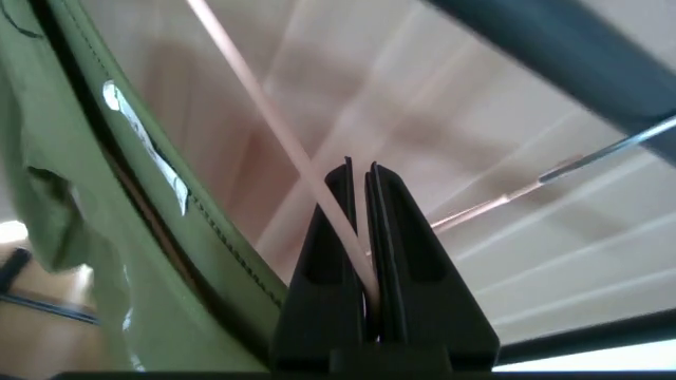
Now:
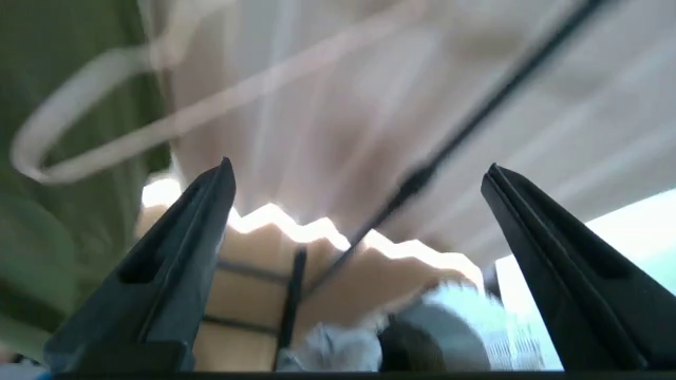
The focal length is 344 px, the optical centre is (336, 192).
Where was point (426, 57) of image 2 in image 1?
[460, 194]
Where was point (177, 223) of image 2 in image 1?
on the gripper
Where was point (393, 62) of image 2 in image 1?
[426, 194]
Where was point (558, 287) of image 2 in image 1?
on the gripper
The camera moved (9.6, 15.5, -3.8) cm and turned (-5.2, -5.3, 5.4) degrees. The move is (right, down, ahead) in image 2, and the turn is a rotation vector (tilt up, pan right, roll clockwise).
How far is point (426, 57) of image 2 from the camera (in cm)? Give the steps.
Match in image 1: (460, 194)
Lens distortion: small
Without the rotation = (460, 194) rotated by (5.2, 5.3, -5.4) degrees = (496, 148)
Shift in y = 148 - 57 = 91 px
Pixels from centre = 148 - 192 = -44 px
Depth = (focal length * move down - pixels from centre * move ahead) / shift = (344 * 15.5 - (-44) * (-3.8)) / 91 = (5332 - 167.2) / 91 = 5164.8 / 91 = 56.8 cm
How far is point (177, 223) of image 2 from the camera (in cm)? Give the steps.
Match in image 1: it moves with the camera, so can't triangulate
Depth ~ 12.5 cm
